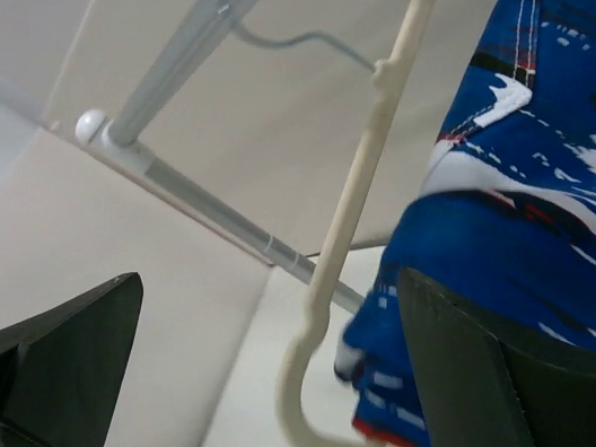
depth to point <394, 392>: 20.8 cm
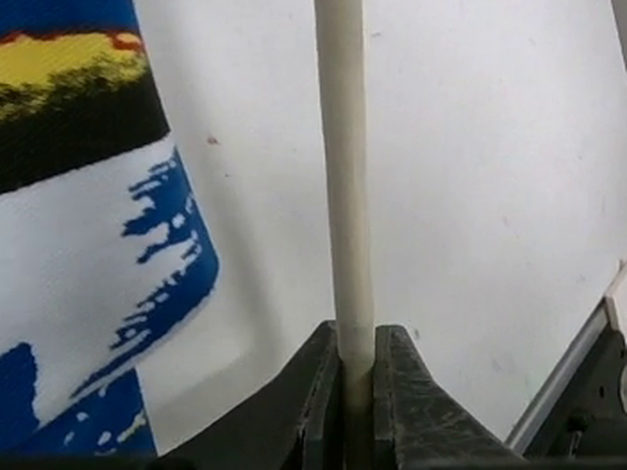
depth to point <474, 377>: 28.2 cm
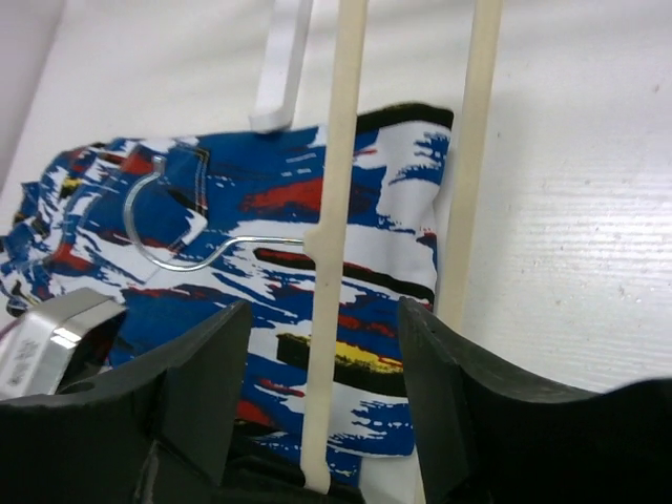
depth to point <129, 143>: 45.6 cm
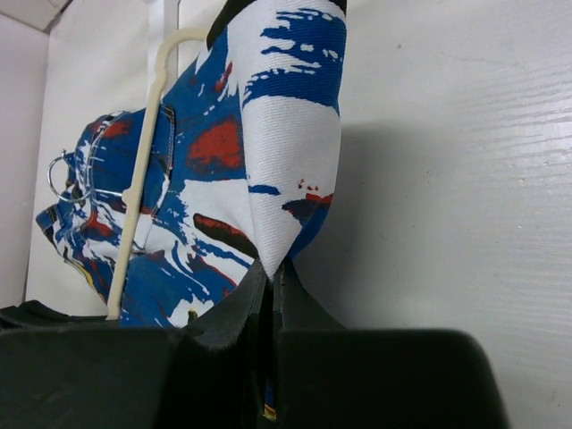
depth to point <119, 55>: 50.1 cm
